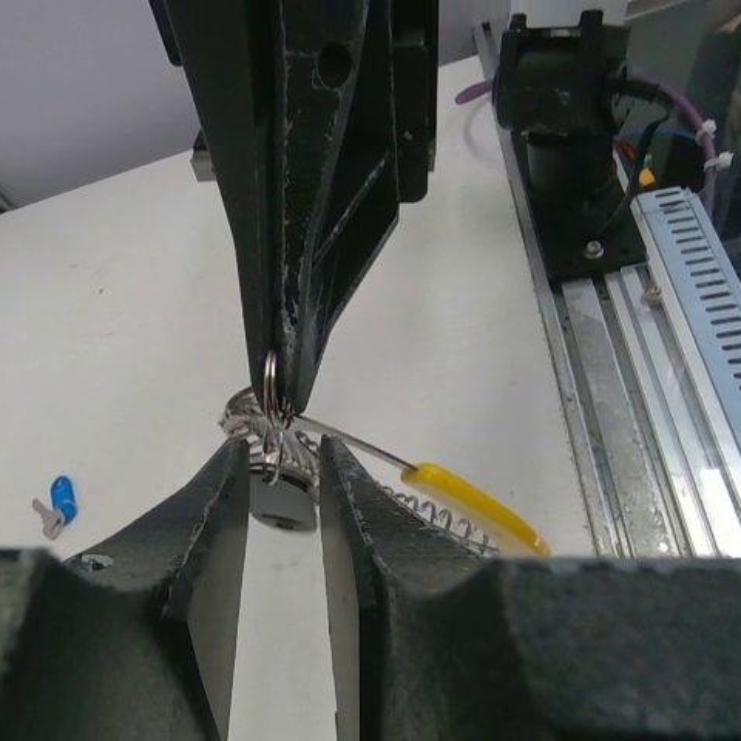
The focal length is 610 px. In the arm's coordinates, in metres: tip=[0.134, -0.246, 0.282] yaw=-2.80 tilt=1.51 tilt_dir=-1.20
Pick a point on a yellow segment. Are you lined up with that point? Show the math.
Yellow segment: pixel (431, 479)
Spot straight below the gripper: (465, 660)
Gap right in the image ≈ 0.030 m, after correcting for the viewing angle (in raw pixels, the point is left of the landing spot)
Gap up in the image ≈ -0.002 m
Image right, in the arm's axes = (cos(yaw), sin(yaw)) = (cos(-2.80), sin(-2.80)) = (-0.942, -0.335)
Image up, in the arm's axes = (-sin(yaw), cos(yaw)) = (0.335, -0.942)
Move = gap right × image right + gap up × image up = 0.030 × (-0.942, -0.335) + (-0.002) × (0.335, -0.942) = (-0.029, -0.008) m
Goal = tip + move = (0.134, -0.246) + (-0.029, -0.008) = (0.105, -0.254) m
Length of the move = √((-0.029)² + (-0.008)²) = 0.030 m
Lined up (within 0.02 m)? 0.030 ≥ 0.02, so no
